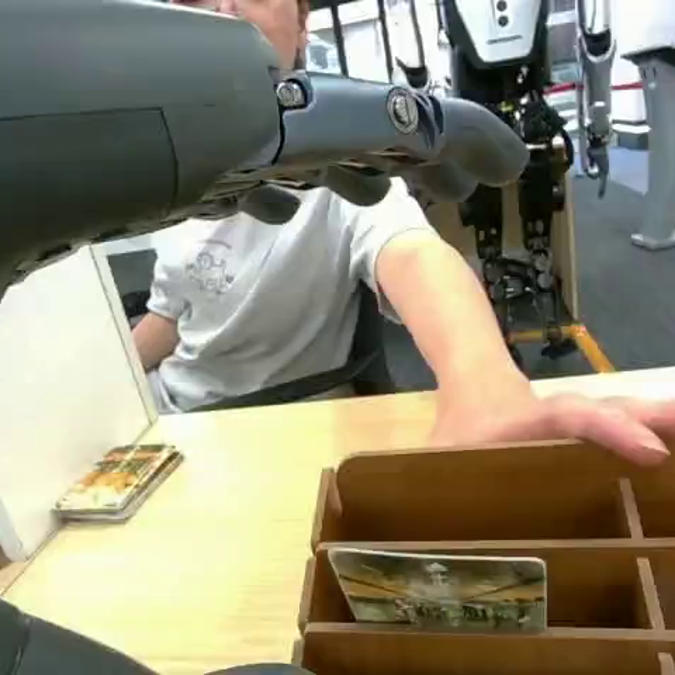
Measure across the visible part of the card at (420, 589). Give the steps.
Actual size ≈ 5.2 cm
Edge pixels: (340, 585), (547, 597)
Size in pixels = √((547 - 340)² + (597 - 585)²) = 207 px
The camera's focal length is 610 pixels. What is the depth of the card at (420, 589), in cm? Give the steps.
Distance = focal length × actual size / size in pixels = 610 × 5.2 / 207 = 15.3 cm
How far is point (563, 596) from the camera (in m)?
0.18
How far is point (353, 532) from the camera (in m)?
0.22
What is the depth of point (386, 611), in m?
0.16
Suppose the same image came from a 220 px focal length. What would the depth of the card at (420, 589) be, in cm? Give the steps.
Distance = focal length × actual size / size in pixels = 220 × 5.2 / 207 = 5.5 cm
